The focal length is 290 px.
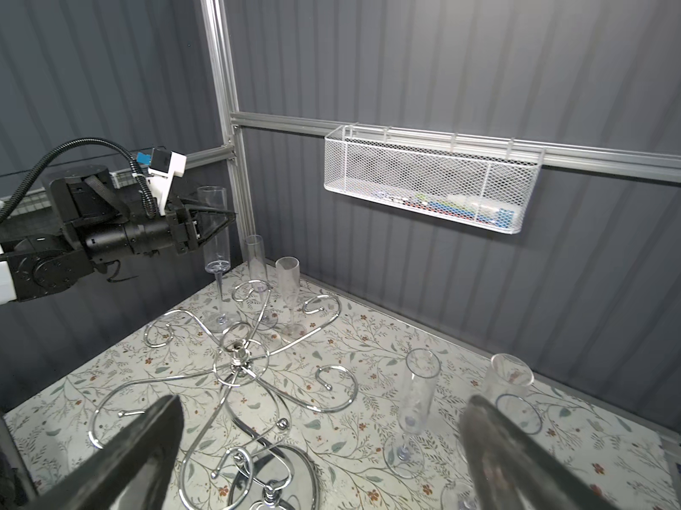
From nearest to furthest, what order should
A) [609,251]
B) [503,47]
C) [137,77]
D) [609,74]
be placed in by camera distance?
[609,74] → [503,47] → [609,251] → [137,77]

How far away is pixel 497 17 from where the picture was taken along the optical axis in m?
0.48

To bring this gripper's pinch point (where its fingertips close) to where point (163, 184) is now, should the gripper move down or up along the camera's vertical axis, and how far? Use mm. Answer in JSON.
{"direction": "up", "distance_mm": 147}

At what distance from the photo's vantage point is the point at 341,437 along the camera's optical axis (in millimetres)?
557

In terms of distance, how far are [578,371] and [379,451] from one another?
475 mm

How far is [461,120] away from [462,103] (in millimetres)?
28

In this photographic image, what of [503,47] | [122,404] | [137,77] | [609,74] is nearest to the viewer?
[609,74]

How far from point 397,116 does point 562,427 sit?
0.67 m

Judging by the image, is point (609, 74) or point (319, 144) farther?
point (319, 144)

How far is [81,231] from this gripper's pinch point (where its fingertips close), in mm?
444

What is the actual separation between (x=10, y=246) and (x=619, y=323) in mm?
981

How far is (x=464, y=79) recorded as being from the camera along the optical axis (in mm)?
541

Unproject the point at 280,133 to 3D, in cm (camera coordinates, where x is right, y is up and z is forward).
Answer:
(-18.0, 33.3, 82.1)

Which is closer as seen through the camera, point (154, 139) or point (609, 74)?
point (609, 74)

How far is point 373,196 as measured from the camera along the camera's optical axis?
60.2 centimetres

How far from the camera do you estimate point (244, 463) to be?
50.5 cm

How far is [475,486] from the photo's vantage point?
0.09 m

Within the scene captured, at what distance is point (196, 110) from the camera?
31.05 inches

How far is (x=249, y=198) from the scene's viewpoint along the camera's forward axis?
1007 mm

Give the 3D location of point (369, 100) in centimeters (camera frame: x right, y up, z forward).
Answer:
(6.2, 32.9, 64.9)

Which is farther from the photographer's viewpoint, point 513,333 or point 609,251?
point 513,333

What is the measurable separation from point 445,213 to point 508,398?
0.29 metres

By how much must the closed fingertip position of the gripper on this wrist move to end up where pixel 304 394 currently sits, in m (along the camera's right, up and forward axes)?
(-0.075, -0.236, 0.530)

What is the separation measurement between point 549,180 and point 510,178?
0.13 meters

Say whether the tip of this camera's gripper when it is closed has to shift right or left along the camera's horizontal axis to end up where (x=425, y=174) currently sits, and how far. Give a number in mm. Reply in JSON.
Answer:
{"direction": "right", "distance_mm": 163}

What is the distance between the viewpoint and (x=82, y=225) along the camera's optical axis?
36.3 cm

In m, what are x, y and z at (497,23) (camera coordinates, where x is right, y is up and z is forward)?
(0.259, 0.361, 0.485)
